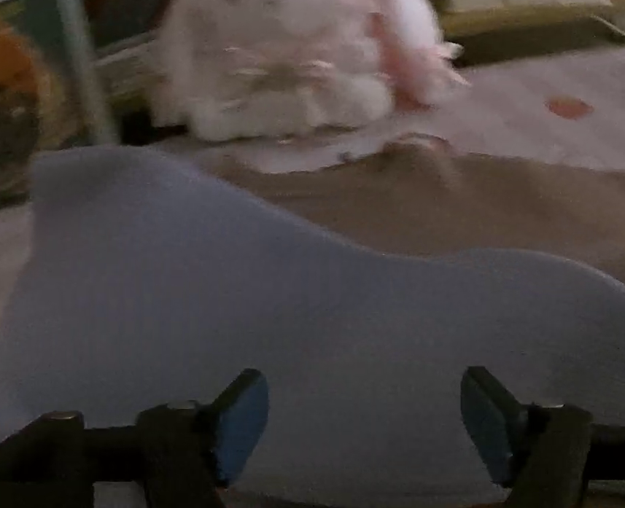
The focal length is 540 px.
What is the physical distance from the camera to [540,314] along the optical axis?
0.163 meters

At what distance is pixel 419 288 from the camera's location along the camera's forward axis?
0.579ft

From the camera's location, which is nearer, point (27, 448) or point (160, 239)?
point (27, 448)

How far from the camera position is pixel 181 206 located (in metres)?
0.210

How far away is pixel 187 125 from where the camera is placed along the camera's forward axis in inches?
17.54

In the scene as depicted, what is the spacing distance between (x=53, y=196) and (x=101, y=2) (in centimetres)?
29.9

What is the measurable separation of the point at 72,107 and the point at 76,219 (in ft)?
0.654

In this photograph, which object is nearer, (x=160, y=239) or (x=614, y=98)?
(x=160, y=239)

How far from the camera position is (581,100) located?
0.395m

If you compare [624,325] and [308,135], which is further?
[308,135]

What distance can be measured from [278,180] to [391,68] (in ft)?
0.416

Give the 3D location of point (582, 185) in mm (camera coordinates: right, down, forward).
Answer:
(159, -41, 293)

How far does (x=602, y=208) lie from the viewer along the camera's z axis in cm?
27.2

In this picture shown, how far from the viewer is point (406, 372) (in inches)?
6.67

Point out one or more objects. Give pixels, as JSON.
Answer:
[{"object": "light blue-grey garment", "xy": [290, 285]}, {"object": "brown garment", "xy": [618, 220]}]

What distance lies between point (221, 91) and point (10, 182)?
0.657ft

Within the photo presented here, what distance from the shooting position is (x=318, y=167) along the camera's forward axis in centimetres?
37.5

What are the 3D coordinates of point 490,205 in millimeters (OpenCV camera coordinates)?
(100, -27, 294)
